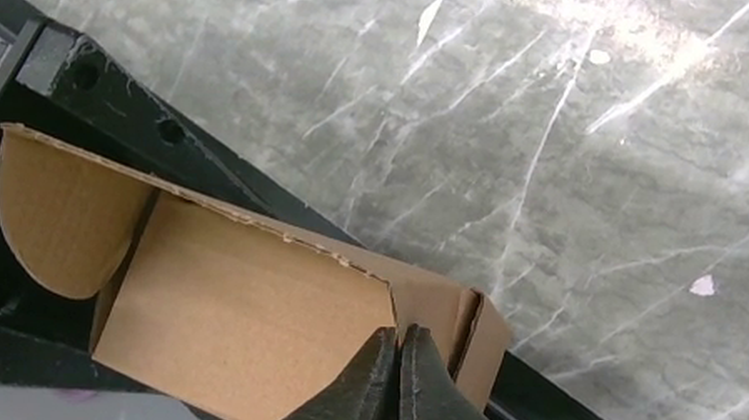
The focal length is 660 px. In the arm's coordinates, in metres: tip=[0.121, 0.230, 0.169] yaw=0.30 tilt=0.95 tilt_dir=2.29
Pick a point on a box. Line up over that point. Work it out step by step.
Box: pixel (231, 309)
Going straight down, the gripper lands at: (594, 292)
Offset right in the picture ~ -0.066 m
Offset up in the picture ~ 0.004 m
Picture right, in the arm's axes = (cos(yaw), sin(yaw)) = (cos(0.30), sin(0.30)) = (0.955, 0.296)
Picture up, in the arm's axes = (-sin(yaw), cos(yaw)) = (-0.296, 0.955)
Move = offset right * picture right + offset up * picture up = -0.066 * (0.955, 0.296) + 0.004 * (-0.296, 0.955) = (-0.064, -0.016) m
Goal = tip + move = (0.121, 0.230) + (-0.064, -0.016) = (0.057, 0.214) m
Length of the move = sqrt((-0.064)**2 + (-0.016)**2) = 0.066 m
Lined up already (within 0.02 m)? 0.066 >= 0.02, so no
